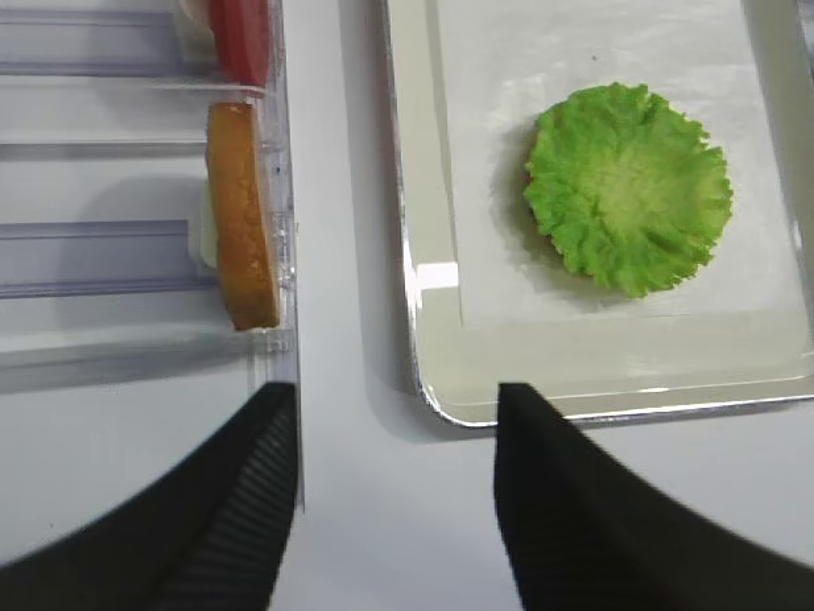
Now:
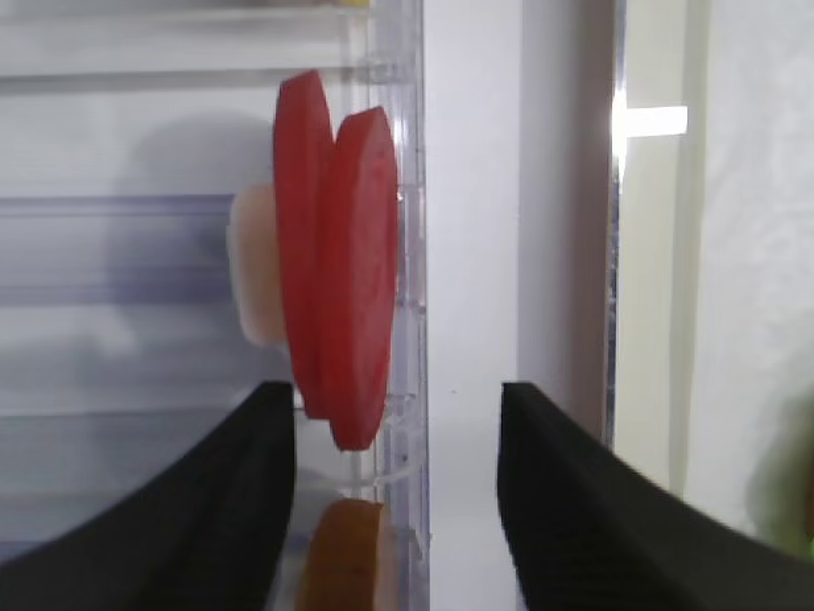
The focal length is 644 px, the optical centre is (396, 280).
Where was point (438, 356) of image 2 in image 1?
[297, 113]
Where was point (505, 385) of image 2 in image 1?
on the gripper
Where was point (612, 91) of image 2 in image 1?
out of view
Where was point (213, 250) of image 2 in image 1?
[153, 46]
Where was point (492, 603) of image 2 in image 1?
[341, 272]
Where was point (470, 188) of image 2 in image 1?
[311, 18]
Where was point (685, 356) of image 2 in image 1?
[444, 111]
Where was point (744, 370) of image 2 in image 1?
[479, 119]
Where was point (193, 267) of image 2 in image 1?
[139, 55]
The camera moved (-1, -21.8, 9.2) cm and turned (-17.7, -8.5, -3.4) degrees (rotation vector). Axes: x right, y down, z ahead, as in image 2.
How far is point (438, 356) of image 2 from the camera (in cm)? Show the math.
Match in image 1: (297, 113)
Lens distortion: small
Without the rotation = (297, 113) rotated by (17.7, 8.5, 3.4) degrees = (405, -126)
Parallax in y = -126 - 356 = -482 px
Pixels from centre = -126 - 280 = -406 px
Depth = (focal length × move down - pixels from centre × move ahead) / parallax = (644 × (-21.8) - (-406) × 9.2) / (-482) = (-14039.2 - (-3735.2)) / (-482) = -10304 / (-482) = 21.4 cm
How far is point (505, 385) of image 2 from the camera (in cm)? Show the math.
Match in image 1: it moves with the camera, so can't triangulate
Depth by eye ≈ 11.7 cm
